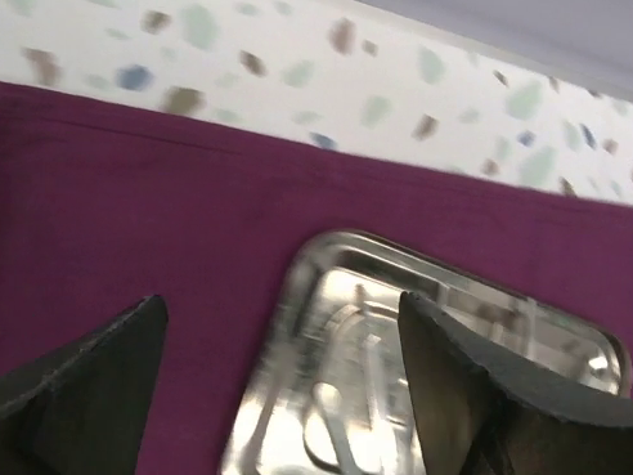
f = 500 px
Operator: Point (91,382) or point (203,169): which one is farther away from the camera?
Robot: point (203,169)
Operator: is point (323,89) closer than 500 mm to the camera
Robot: yes
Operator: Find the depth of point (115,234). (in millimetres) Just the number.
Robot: 240
